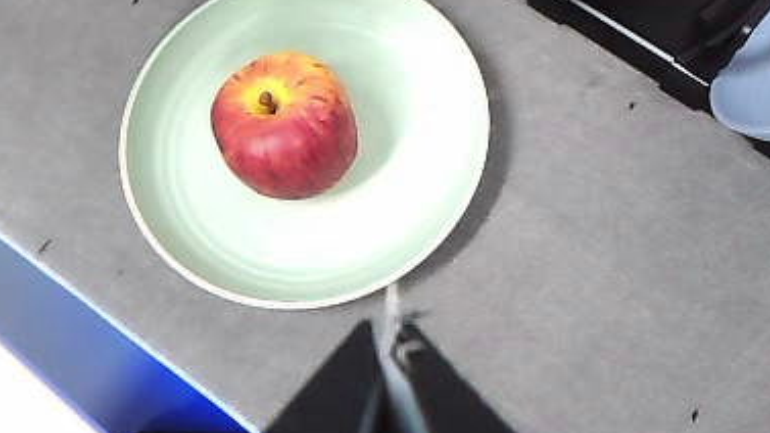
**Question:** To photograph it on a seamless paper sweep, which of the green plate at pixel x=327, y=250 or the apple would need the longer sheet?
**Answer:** the green plate

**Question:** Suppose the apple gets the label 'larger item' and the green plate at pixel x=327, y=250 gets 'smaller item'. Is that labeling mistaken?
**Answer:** yes

